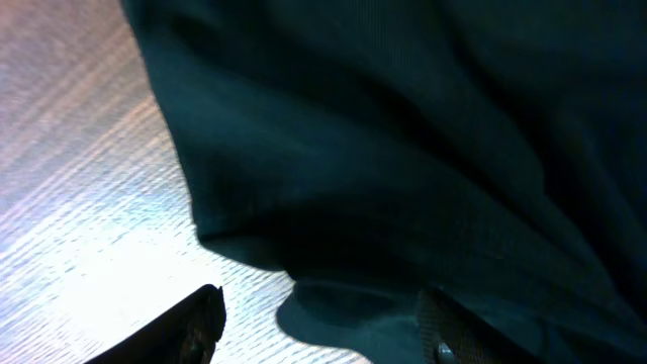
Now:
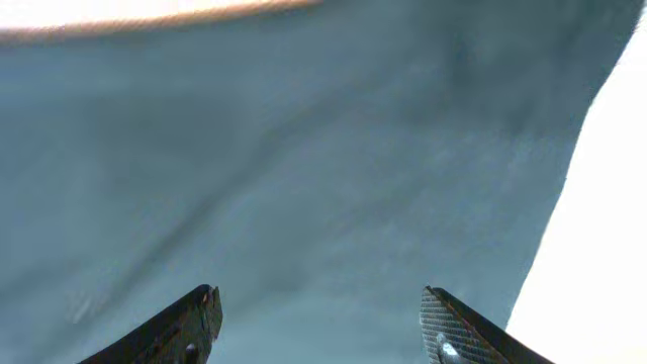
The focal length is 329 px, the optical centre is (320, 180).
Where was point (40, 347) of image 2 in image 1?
out of view
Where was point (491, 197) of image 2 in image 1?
out of view
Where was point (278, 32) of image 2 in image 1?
out of view
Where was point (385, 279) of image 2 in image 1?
out of view
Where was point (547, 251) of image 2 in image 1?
out of view
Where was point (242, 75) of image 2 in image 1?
out of view
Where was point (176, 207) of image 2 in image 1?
out of view
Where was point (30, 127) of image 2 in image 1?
out of view
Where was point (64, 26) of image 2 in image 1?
out of view
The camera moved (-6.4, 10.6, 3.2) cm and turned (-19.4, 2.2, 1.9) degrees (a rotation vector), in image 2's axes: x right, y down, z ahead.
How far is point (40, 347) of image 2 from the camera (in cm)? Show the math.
Same point in image 1: out of view, so can't triangulate
Depth by eye ≈ 25.6 cm
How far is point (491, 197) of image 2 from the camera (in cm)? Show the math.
Same point in image 1: out of view, so can't triangulate
Depth by eye ≈ 16.5 cm
